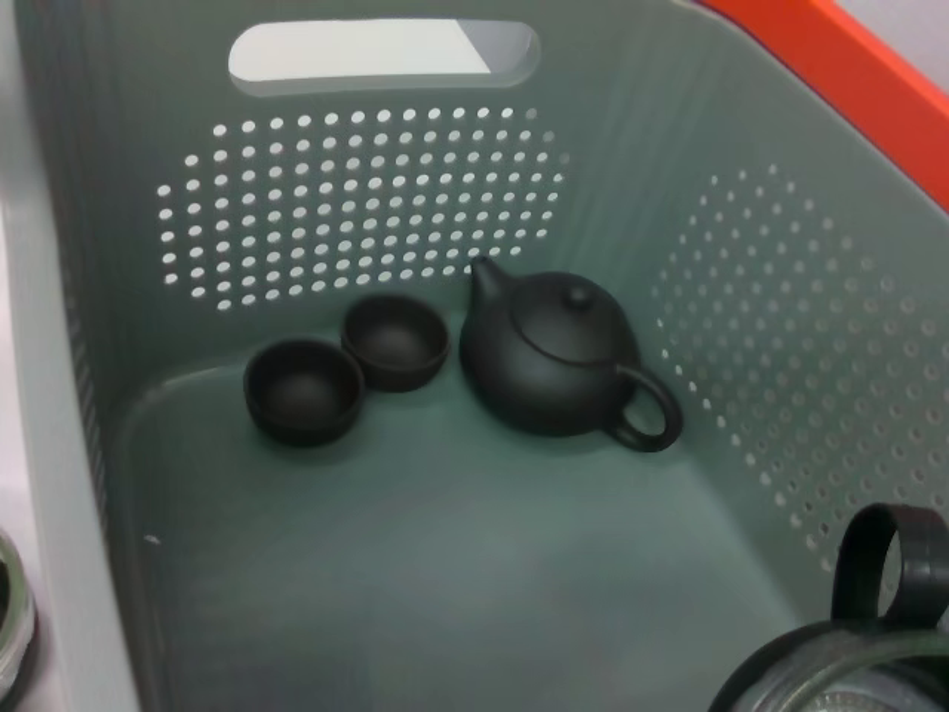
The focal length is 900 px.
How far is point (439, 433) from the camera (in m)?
0.388
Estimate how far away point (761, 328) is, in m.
0.354
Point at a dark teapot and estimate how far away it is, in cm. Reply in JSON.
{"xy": [549, 344], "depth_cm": 36.7}
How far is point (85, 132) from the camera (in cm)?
27.3
